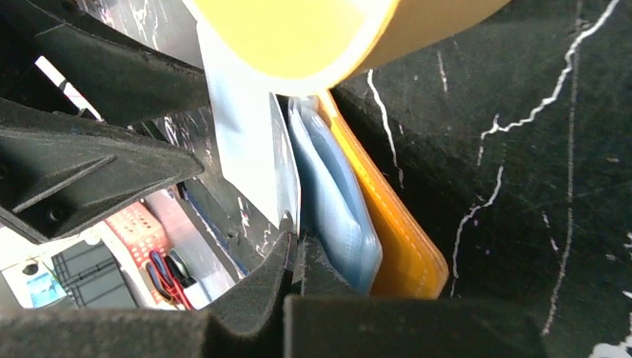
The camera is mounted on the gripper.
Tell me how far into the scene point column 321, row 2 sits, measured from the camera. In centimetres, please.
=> 9.5 centimetres
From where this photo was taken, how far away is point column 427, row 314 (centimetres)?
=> 3.3 centimetres
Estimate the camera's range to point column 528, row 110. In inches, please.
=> 3.3 inches
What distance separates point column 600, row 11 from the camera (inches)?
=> 2.6 inches
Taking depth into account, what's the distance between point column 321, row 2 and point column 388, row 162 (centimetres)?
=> 5.3 centimetres
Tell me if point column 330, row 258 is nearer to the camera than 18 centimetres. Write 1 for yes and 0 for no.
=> 1
